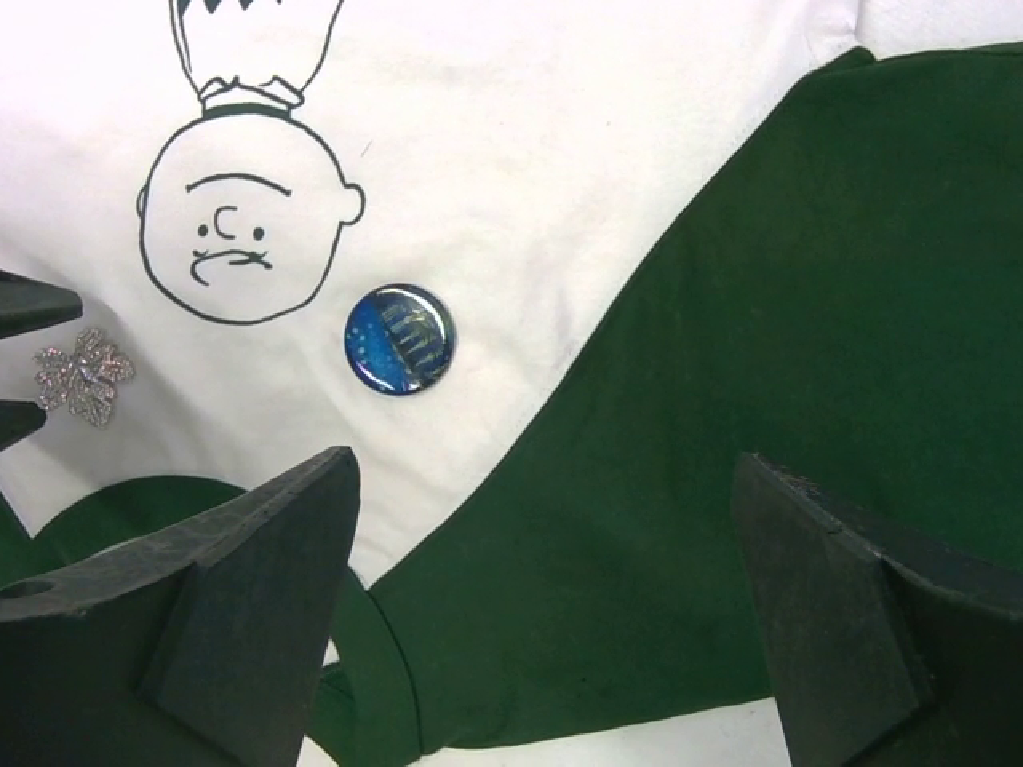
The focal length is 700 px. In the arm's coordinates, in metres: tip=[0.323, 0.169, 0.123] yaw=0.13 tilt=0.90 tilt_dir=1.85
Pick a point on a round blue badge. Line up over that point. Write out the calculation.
Round blue badge: pixel (400, 328)
Where the gripper would land: (602, 434)
Offset right in the image ~ -0.079 m
Offset up in the image ~ 0.040 m
Image right, in the arm's axes = (cos(yaw), sin(yaw)) = (cos(0.13), sin(0.13)) = (0.992, 0.130)
Image up, in the arm's axes = (-sin(yaw), cos(yaw)) = (-0.130, 0.992)
Move = offset right * image right + offset up * image up = -0.079 * (0.992, 0.130) + 0.040 * (-0.130, 0.992) = (-0.084, 0.029) m
New position = tip + move = (0.323, 0.169) + (-0.084, 0.029) = (0.239, 0.198) m
Length of the move = sqrt((-0.084)**2 + 0.029**2) = 0.089 m
Already lined up (within 0.02 m)? 0.089 >= 0.02, so no
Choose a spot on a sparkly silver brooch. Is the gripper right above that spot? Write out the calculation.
Sparkly silver brooch: pixel (80, 376)
Where the gripper would land: (602, 434)
Offset right in the image ~ -0.228 m
Offset up in the image ~ 0.021 m
Image right, in the arm's axes = (cos(yaw), sin(yaw)) = (cos(0.13), sin(0.13)) = (0.992, 0.130)
Image up, in the arm's axes = (-sin(yaw), cos(yaw)) = (-0.130, 0.992)
Move = offset right * image right + offset up * image up = -0.228 * (0.992, 0.130) + 0.021 * (-0.130, 0.992) = (-0.229, -0.009) m
New position = tip + move = (0.323, 0.169) + (-0.229, -0.009) = (0.094, 0.160) m
Length of the move = sqrt((-0.229)**2 + (-0.009)**2) = 0.229 m
Lined up (within 0.02 m)? 0.229 >= 0.02, so no
